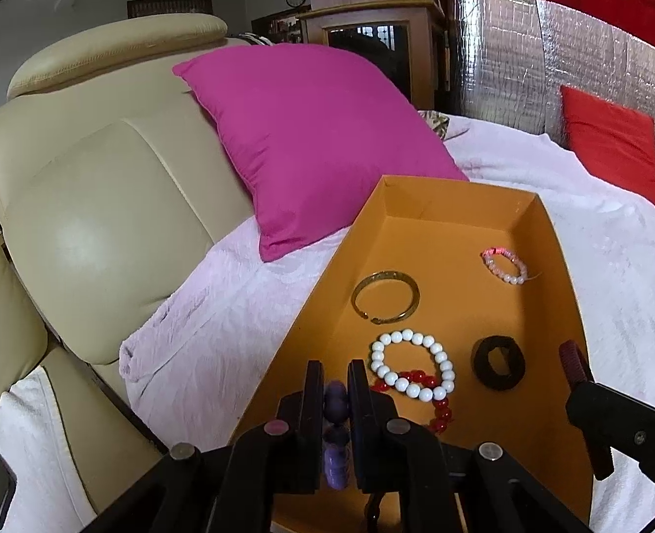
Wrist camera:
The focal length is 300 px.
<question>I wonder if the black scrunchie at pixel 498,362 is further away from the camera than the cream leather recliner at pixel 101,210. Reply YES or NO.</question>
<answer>NO</answer>
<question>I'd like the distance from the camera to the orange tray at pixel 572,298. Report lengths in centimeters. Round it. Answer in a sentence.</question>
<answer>The orange tray at pixel 572,298 appears at a camera distance of 17 cm.</answer>
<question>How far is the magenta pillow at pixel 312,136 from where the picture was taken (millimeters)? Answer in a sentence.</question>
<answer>Along the camera's viewing axis, the magenta pillow at pixel 312,136 is 355 mm out.</answer>
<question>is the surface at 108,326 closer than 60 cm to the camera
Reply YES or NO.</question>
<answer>YES</answer>
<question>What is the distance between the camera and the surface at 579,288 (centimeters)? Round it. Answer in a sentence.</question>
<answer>The estimated depth of the surface at 579,288 from the camera is 25 cm.</answer>
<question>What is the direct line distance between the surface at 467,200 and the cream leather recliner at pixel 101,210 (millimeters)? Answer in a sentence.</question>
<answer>A straight line from the surface at 467,200 to the cream leather recliner at pixel 101,210 would be 453 mm long.</answer>
